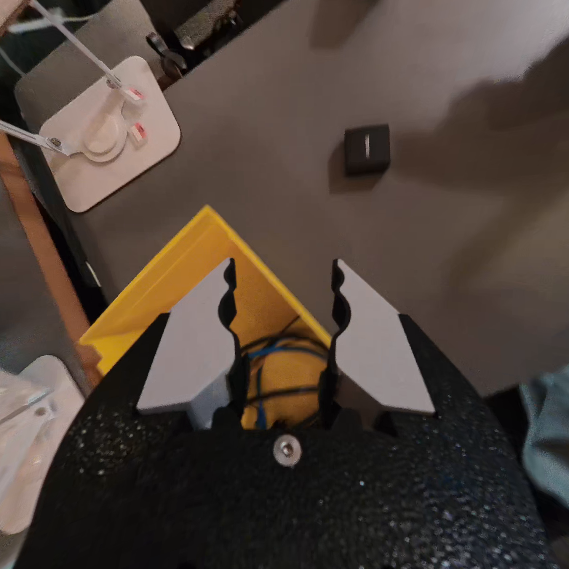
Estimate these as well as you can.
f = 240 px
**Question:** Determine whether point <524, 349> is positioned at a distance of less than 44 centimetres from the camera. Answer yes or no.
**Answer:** yes

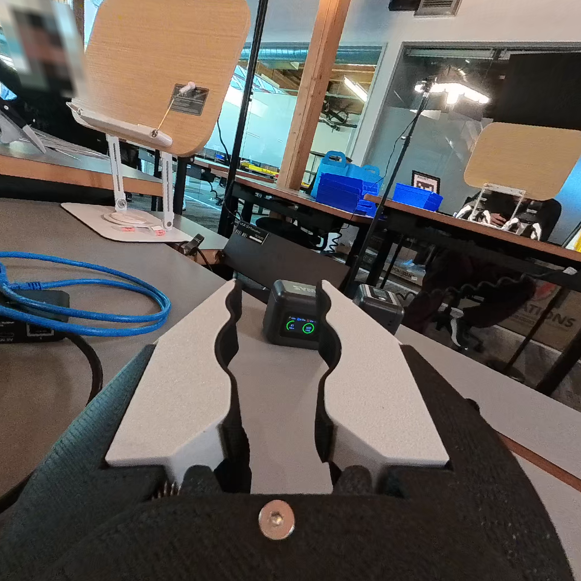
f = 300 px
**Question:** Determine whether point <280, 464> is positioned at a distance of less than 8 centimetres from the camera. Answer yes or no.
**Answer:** no

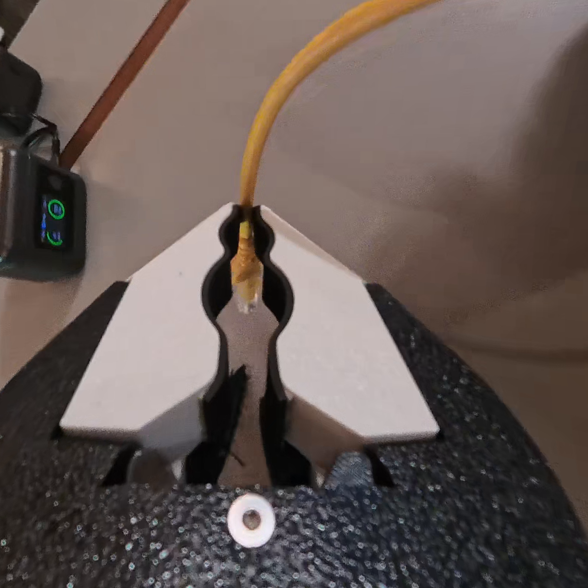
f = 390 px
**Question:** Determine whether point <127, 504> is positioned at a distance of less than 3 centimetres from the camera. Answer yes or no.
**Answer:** no

